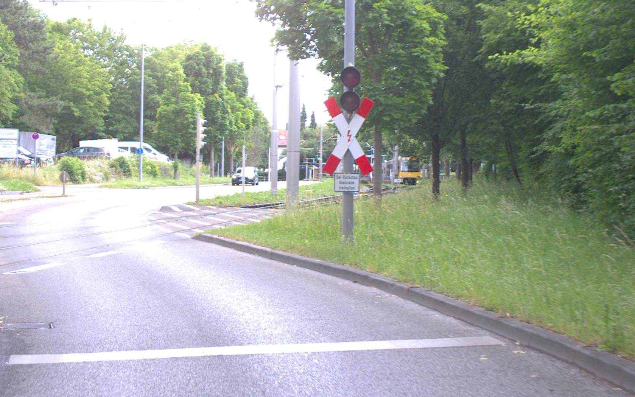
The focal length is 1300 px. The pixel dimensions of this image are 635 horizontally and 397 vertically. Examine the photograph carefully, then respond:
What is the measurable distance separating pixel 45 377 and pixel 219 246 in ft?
47.4

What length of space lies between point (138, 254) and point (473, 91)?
16708 millimetres

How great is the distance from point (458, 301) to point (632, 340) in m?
3.71

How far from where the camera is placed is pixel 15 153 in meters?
75.6

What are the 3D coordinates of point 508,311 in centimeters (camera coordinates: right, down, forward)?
(175, 103, 1187)

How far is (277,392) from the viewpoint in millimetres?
8692

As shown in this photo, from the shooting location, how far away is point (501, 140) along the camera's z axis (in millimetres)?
52628

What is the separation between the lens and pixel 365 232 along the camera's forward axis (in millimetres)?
22630

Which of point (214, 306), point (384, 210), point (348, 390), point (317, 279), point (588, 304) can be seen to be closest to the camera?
point (348, 390)

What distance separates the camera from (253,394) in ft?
28.3

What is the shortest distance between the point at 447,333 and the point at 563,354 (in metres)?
1.76

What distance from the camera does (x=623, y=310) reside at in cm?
1097

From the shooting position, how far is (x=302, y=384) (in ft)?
29.5

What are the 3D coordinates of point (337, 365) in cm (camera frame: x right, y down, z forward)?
(16, 128, 1002)

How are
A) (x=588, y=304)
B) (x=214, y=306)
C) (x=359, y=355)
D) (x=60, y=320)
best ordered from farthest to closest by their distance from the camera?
(x=214, y=306)
(x=60, y=320)
(x=588, y=304)
(x=359, y=355)

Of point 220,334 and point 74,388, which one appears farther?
point 220,334

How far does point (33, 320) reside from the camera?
12993mm

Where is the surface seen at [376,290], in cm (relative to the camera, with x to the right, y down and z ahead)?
(71, 110, 1559)

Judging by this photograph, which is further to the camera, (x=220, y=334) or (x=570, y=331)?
(x=220, y=334)

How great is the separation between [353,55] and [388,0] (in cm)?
292

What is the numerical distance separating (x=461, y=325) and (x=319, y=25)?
15.2 meters

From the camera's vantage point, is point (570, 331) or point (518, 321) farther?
point (518, 321)

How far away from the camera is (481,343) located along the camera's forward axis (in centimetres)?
1093
